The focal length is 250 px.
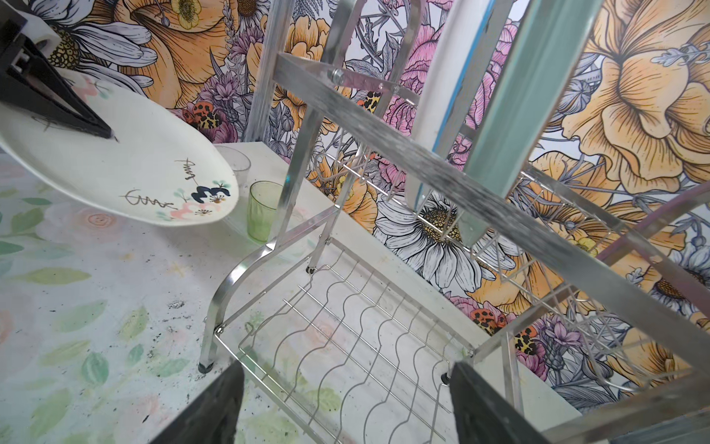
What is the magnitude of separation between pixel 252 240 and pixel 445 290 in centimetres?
49.3

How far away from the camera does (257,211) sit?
17.08 inches

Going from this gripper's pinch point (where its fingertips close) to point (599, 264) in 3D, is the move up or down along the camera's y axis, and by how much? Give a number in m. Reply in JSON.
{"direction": "up", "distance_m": 0.040}

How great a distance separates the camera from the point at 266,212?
16.98 inches

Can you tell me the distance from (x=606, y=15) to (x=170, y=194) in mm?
670

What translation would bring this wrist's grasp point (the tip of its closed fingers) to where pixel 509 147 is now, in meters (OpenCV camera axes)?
(0.080, -0.091, 0.028)

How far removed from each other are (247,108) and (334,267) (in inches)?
22.12

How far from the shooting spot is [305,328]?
0.399 metres

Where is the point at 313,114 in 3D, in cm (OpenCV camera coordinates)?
(-2.8, -9.0, 19.9)

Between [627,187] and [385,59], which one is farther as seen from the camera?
[385,59]

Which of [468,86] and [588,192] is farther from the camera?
[588,192]

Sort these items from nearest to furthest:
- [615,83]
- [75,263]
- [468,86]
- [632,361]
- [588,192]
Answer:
1. [468,86]
2. [75,263]
3. [615,83]
4. [588,192]
5. [632,361]

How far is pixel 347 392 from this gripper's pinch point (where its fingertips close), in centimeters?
30.8

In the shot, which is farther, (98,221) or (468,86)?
(98,221)

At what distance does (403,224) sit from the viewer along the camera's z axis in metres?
0.666

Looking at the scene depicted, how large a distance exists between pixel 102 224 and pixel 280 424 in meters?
0.376

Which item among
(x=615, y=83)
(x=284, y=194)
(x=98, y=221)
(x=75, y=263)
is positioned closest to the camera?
(x=284, y=194)

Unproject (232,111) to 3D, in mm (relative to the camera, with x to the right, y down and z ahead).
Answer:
(-338, -338, 727)

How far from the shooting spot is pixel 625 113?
410 mm

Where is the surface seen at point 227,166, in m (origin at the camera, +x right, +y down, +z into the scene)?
(-0.164, -0.088, 0.340)

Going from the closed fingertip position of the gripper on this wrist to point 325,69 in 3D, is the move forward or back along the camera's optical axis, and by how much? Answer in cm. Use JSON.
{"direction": "forward", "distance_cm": 7.4}

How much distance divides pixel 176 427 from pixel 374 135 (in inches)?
4.66

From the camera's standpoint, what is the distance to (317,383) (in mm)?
349

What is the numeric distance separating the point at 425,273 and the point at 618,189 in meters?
0.396

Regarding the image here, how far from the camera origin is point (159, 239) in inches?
15.70

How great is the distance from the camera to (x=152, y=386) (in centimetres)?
27.2

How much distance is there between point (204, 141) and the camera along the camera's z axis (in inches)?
13.27
